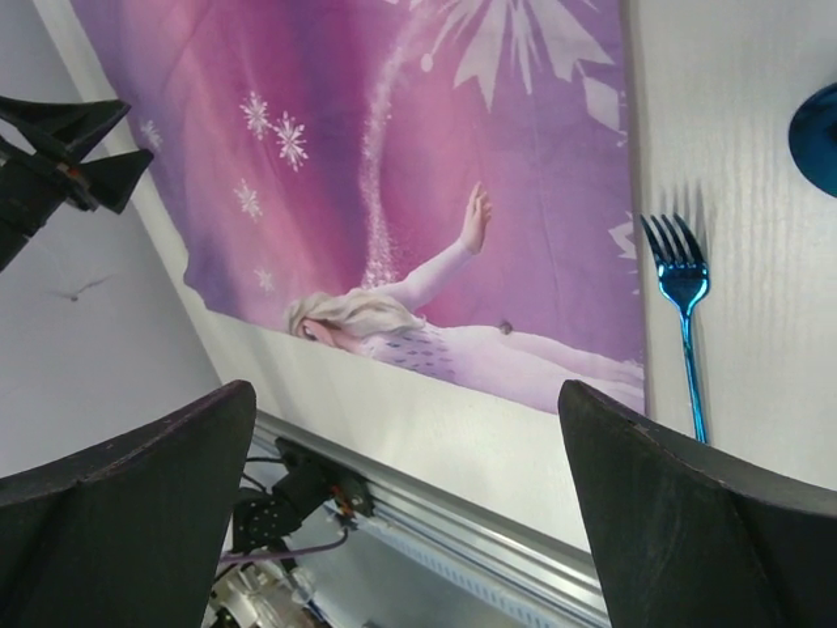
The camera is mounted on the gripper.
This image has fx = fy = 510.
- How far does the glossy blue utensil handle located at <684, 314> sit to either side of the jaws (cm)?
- Estimate: 14.1 cm right.
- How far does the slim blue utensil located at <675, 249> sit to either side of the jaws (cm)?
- Estimate: 13.0 cm right.
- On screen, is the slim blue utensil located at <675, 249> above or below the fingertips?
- In the camera image, the slim blue utensil located at <675, 249> is above the fingertips.
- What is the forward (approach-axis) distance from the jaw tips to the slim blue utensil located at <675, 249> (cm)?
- About 10.6 cm along the axis.
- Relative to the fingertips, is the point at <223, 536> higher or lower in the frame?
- The point at <223, 536> is lower in the frame.
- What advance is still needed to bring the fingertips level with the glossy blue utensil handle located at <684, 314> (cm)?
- 9.0 cm along the approach axis.
